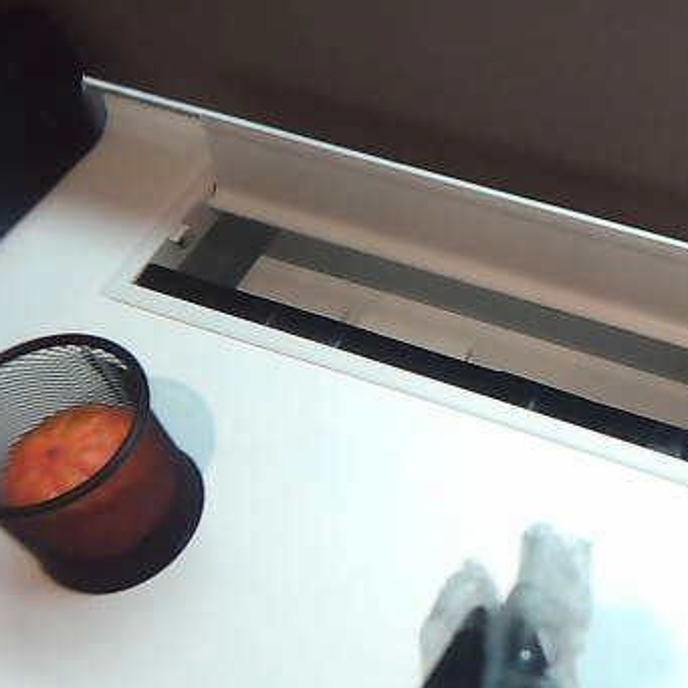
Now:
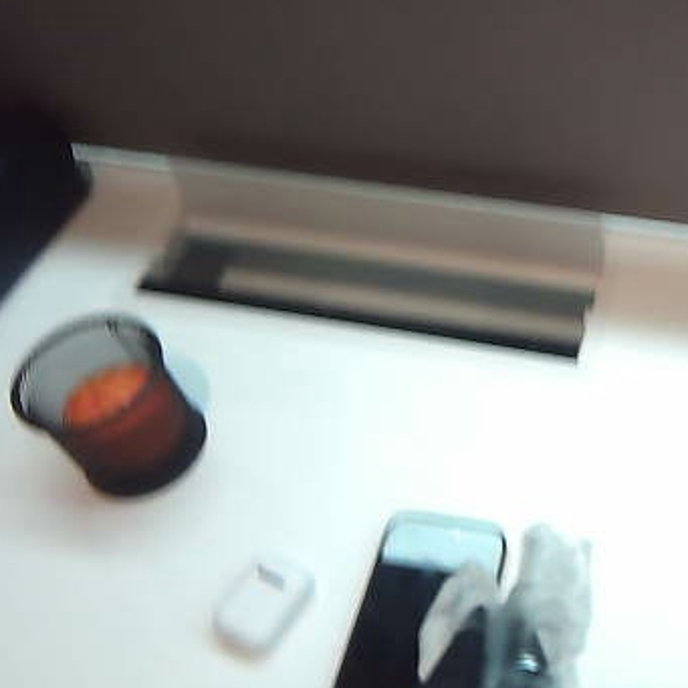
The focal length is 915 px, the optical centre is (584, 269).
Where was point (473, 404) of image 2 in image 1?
[570, 509]
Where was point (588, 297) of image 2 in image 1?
out of view
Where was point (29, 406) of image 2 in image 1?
out of view
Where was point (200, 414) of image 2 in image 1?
[197, 477]
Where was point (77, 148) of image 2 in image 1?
[90, 80]
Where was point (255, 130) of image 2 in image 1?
[316, 88]
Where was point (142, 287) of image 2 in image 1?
[143, 283]
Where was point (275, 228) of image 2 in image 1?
[327, 218]
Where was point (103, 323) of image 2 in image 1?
[75, 347]
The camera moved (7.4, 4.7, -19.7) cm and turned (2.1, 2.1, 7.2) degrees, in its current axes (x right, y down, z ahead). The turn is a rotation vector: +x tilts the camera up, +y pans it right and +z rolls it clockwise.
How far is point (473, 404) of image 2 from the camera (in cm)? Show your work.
In image 1: (570, 509)
Lens distortion: small
Corrected for the turn = (570, 509) rotated by (-2.1, -2.1, -7.2) degrees = (569, 547)
Parallax in y = 547 − 404 = 143 px
Pixels from centre = 547 − 269 = 278 px
Depth = (focal length × move down − pixels from centre × move ahead) ÷ parallax = (915 × 4.7 − 278 × (-19.7)) ÷ 143 = (4300.5 − (-5476.6)) ÷ 143 = 9777.1 ÷ 143 = 68.4 cm
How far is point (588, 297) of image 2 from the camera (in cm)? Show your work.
In image 1: out of view, so can't triangulate
Depth ≈ 74.4 cm
